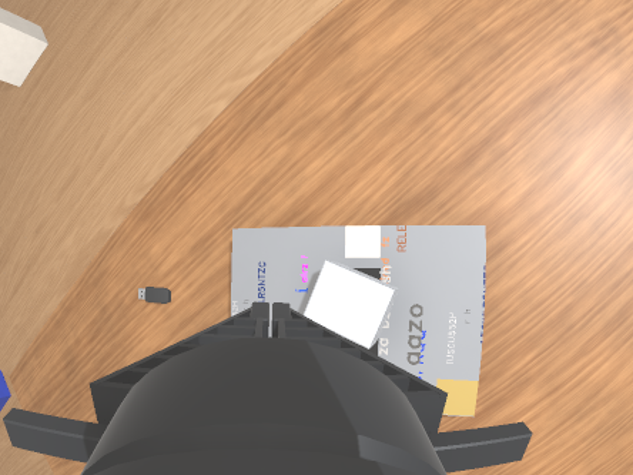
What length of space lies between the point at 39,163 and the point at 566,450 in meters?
2.235

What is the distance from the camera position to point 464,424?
0.303 m

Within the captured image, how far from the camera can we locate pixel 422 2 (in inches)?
13.61

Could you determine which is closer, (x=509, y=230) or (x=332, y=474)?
(x=332, y=474)

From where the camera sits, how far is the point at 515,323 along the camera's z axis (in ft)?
0.982

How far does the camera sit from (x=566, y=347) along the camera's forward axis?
28.2 centimetres

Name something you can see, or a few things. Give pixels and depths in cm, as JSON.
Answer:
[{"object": "book", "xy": [401, 258], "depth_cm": 30.7}, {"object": "block", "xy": [351, 303], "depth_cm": 28.2}, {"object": "plug", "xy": [154, 294], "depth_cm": 40.9}]

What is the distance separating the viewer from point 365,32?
363 millimetres

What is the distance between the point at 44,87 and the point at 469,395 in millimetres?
2373

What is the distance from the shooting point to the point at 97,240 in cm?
146.3

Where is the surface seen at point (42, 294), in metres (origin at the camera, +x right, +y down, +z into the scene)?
(-1.317, 0.261, 1.583)

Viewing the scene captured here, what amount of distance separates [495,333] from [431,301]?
2.70 inches

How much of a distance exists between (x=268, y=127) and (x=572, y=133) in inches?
11.36

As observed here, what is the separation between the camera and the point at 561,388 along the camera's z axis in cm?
27.9

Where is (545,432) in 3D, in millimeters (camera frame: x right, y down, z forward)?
(204, 163, 278)

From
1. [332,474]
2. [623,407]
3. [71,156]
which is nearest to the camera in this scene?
[332,474]

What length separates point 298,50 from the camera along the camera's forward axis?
385mm
